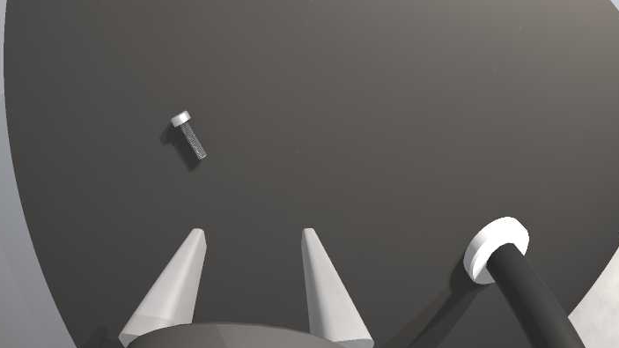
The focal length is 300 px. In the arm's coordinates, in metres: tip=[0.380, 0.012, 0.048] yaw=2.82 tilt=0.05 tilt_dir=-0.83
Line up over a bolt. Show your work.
Bolt: pixel (188, 133)
Going straight down, the gripper lands at: (267, 148)
Offset right in the image: about -0.063 m
Offset up in the image: about 0.017 m
Image right, in the arm's axes = (cos(yaw), sin(yaw)) = (cos(2.82), sin(2.82)) = (-0.949, 0.316)
Image up, in the arm's axes = (-sin(yaw), cos(yaw)) = (-0.316, -0.949)
Move = offset right * image right + offset up * image up = -0.063 * (-0.949, 0.316) + 0.017 * (-0.316, -0.949) = (0.054, -0.036) m
New position = tip + move = (0.380, 0.012) + (0.054, -0.036) = (0.434, -0.024) m
Length of the move = sqrt(0.054^2 + (-0.036)^2) = 0.065 m
Lined up to begin with (within 0.02 m)? 0.065 >= 0.02, so no
